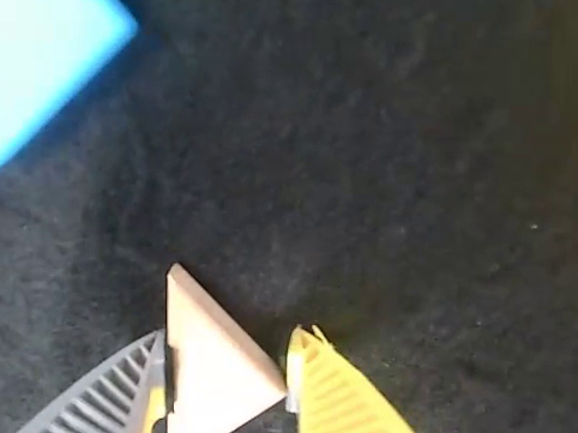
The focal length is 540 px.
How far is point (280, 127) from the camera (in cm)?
9.4
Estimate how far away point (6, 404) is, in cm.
12.2
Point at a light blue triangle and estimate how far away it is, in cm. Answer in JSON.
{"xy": [36, 49], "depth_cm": 8.0}
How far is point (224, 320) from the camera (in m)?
0.11
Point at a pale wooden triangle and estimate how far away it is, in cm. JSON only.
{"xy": [209, 372], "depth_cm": 11.0}
